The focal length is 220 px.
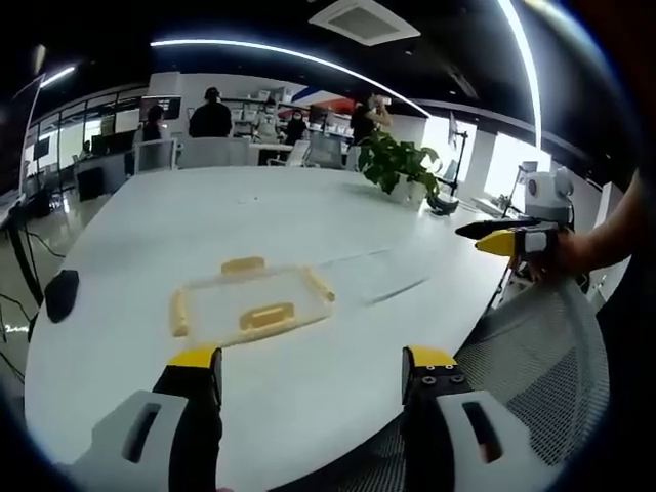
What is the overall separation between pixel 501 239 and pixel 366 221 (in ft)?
1.36

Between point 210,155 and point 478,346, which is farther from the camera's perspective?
point 210,155

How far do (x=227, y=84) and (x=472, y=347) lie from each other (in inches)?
237.75

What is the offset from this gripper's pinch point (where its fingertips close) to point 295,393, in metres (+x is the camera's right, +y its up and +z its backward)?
(-0.021, -0.079, -0.037)

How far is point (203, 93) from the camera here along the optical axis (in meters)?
3.55

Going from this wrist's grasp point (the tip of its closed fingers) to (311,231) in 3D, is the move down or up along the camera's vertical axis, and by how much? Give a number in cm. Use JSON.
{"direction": "up", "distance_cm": 8.7}

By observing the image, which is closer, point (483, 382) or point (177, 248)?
point (483, 382)

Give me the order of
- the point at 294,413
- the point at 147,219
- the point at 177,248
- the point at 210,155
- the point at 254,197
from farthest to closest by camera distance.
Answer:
the point at 210,155 > the point at 254,197 > the point at 147,219 > the point at 177,248 > the point at 294,413

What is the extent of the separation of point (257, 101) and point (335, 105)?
7.426 feet

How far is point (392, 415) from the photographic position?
14.8cm

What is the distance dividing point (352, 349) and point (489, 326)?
0.27 meters

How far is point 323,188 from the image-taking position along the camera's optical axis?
855mm

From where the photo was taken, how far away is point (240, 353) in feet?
0.61

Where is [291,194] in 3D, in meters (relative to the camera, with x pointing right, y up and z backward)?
(-0.101, 0.177, -0.697)

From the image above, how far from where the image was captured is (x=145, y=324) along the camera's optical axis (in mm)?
174

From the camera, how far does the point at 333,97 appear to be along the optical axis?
17.233 feet

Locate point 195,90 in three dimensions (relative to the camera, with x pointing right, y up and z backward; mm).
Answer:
(-2930, 3633, -3366)

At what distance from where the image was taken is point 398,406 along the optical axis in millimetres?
157

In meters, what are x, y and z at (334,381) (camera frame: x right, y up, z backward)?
(0.012, -0.127, -0.178)

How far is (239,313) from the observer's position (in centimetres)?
23.3

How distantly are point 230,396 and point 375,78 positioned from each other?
626.9cm

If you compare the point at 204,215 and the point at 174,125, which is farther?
the point at 174,125

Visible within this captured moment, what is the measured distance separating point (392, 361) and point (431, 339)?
74mm

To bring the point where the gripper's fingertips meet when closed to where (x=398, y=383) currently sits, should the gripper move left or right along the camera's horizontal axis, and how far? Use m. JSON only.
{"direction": "right", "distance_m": 0.080}

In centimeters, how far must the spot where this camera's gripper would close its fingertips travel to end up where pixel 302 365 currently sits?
9.3

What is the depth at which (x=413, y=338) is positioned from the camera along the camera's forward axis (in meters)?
0.24

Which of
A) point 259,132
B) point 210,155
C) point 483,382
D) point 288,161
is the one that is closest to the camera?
point 483,382
